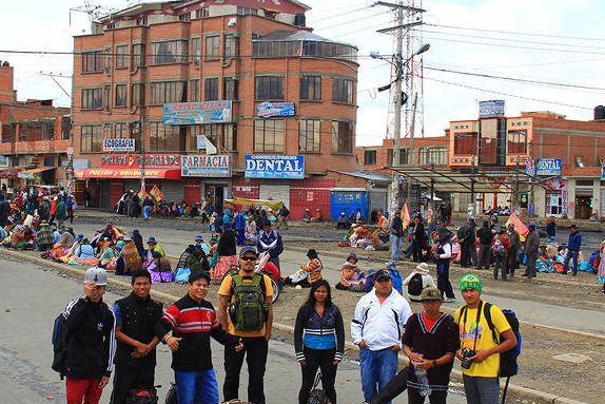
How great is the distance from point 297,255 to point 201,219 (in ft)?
70.9

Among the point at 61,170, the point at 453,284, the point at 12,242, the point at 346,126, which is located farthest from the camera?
the point at 61,170

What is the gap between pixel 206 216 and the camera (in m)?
44.4

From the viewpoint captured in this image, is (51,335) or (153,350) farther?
(51,335)

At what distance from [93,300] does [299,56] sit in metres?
45.8

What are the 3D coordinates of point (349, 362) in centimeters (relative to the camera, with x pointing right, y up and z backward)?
(71, -242, -994)

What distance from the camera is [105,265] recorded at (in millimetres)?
18546

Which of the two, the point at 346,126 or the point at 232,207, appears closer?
the point at 232,207

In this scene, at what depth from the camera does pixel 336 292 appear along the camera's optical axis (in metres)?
15.7

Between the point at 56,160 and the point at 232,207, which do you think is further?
the point at 56,160

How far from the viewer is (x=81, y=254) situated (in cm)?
1972

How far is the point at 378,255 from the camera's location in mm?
26570

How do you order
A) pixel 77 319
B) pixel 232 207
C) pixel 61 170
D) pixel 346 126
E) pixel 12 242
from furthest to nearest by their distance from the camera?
pixel 61 170
pixel 346 126
pixel 232 207
pixel 12 242
pixel 77 319

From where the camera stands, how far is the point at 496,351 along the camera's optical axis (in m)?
5.67

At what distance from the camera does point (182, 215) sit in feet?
165

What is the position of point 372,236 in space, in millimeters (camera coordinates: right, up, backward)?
(3074, -1532, -29070)

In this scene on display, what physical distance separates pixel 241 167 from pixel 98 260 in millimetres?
32083

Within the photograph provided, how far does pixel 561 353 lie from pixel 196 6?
177 feet

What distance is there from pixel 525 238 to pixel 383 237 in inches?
416

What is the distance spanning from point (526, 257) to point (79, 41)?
165 ft

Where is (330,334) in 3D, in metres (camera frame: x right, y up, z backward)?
(0.29, -1.37, -6.77)

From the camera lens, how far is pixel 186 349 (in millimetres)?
6106

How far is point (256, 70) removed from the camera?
51224 millimetres
